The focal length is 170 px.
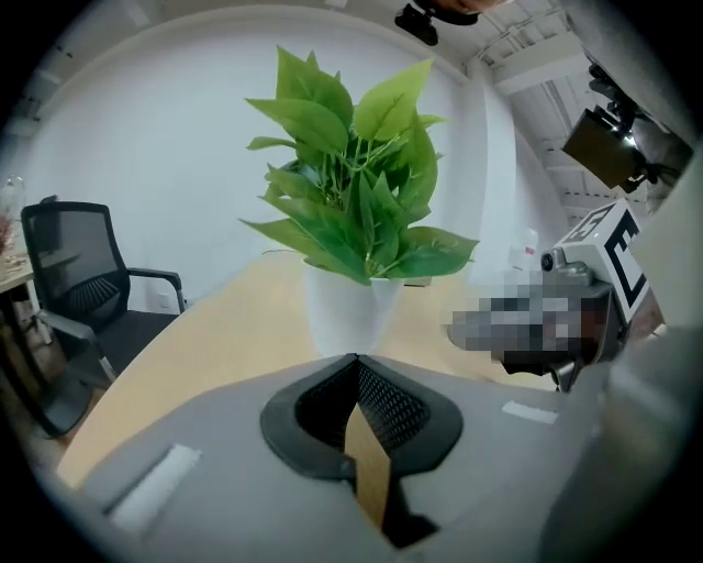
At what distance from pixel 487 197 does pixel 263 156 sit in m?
1.446

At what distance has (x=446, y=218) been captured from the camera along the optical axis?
3.685ft

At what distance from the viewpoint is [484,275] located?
1.084m

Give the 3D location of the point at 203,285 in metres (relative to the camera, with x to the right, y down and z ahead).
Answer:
(-0.872, 0.041, 0.777)

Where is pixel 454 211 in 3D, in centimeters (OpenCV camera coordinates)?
(78.9, -52.1, 112.7)

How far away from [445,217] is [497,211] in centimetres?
41.9

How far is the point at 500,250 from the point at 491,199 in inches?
16.26

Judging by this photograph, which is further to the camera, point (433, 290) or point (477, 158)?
point (477, 158)

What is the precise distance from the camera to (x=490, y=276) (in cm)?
110.6

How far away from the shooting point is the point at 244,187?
72.4 centimetres

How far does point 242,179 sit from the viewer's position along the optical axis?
0.707m

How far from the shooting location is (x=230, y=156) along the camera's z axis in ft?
2.120

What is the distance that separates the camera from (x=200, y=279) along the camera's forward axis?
2.504 feet

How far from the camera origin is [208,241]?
731 millimetres

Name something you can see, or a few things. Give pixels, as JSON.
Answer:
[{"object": "pot", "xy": [346, 313]}]

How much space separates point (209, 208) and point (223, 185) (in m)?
0.146

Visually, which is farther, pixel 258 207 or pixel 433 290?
pixel 258 207
